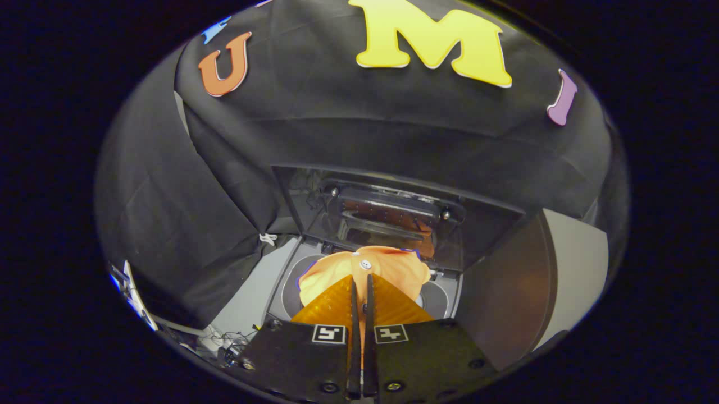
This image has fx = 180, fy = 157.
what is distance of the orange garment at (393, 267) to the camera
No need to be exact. ~14 centimeters.
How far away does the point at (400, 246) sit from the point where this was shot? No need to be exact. ~29 centimeters.
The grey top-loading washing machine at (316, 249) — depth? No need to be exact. ~37 centimeters.
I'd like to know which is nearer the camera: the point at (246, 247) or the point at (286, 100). The point at (286, 100).
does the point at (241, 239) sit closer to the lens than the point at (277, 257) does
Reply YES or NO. YES.
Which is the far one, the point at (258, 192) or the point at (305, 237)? The point at (258, 192).
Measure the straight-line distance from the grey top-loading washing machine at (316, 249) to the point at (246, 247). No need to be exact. ~98 centimeters.
